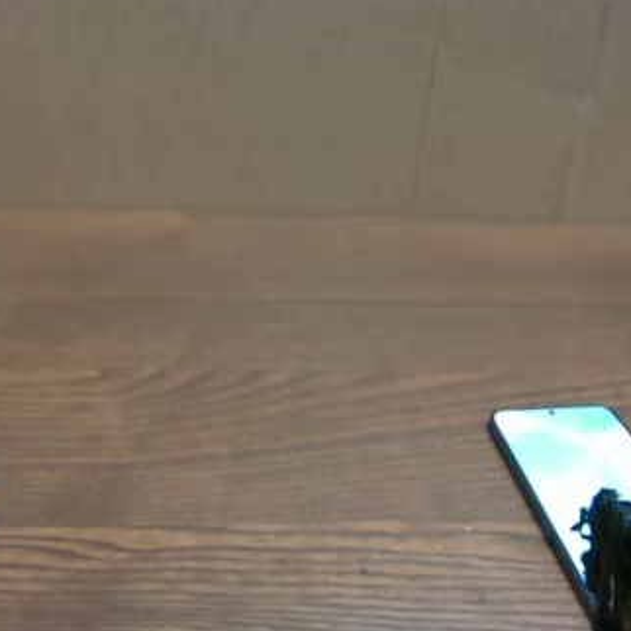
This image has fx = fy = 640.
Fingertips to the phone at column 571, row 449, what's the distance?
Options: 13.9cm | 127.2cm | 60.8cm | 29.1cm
29.1cm
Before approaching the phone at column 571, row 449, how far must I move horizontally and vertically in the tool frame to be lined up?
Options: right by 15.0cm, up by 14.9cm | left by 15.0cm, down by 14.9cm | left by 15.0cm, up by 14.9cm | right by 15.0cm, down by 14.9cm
right by 15.0cm, down by 14.9cm
